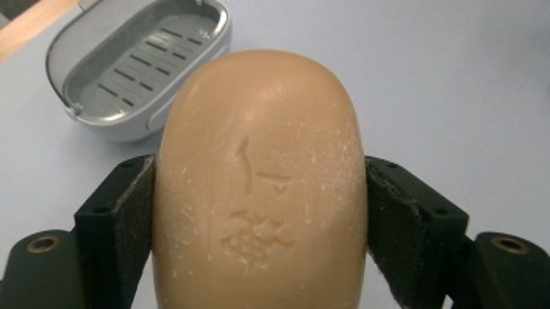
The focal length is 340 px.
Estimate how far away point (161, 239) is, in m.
0.09
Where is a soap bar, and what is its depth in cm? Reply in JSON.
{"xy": [260, 203], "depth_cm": 8.2}
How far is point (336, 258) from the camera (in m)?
0.08
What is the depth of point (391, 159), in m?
0.24
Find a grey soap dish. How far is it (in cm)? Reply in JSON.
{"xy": [125, 55], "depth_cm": 25.4}
